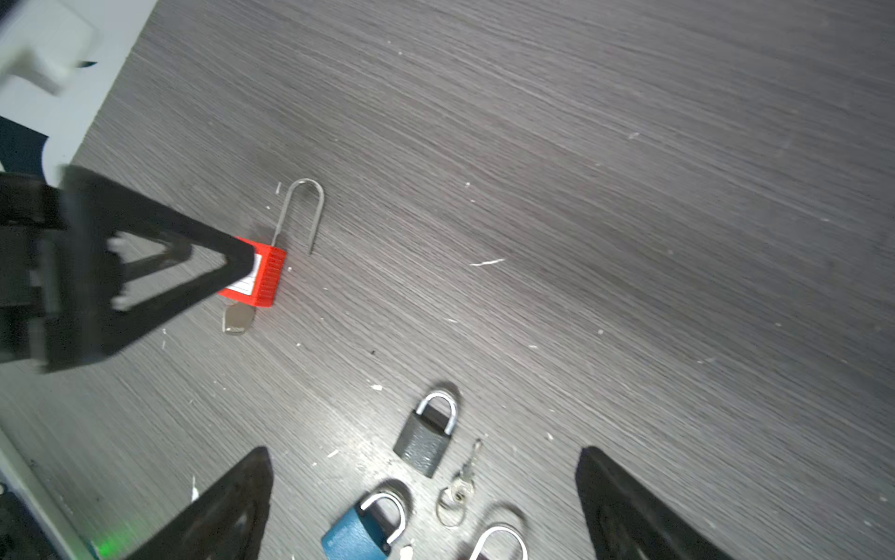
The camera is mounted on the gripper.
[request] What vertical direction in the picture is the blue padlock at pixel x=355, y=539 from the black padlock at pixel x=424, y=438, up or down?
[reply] down
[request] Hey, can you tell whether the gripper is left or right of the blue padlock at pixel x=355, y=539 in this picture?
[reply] right
